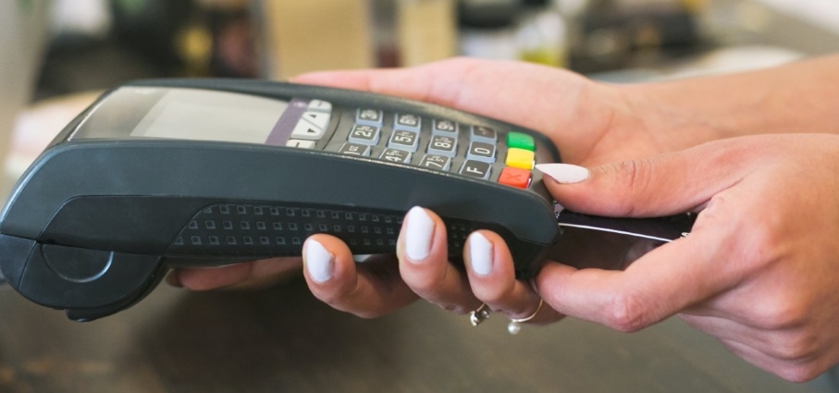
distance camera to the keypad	0.46 meters.
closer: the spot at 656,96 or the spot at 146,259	The spot at 146,259.
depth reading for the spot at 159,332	0.48 meters.
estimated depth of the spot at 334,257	0.43 meters.
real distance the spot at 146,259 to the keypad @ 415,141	0.10 meters.
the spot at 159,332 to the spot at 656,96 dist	0.23 meters.
